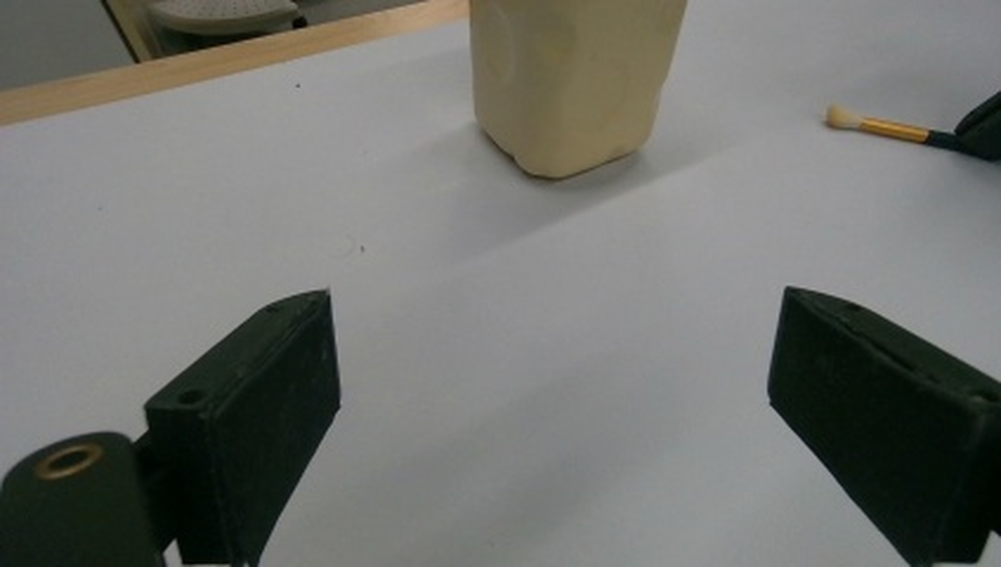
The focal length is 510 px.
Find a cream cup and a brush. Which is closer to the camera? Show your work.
Cream cup: at (579, 81), depth ≈ 22.1 cm
Brush: at (886, 124), depth ≈ 29.9 cm
Comparison: 22.1 < 29.9
Closer to the camera: cream cup
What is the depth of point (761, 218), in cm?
25.4
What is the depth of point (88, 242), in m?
0.238
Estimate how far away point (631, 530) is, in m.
0.160
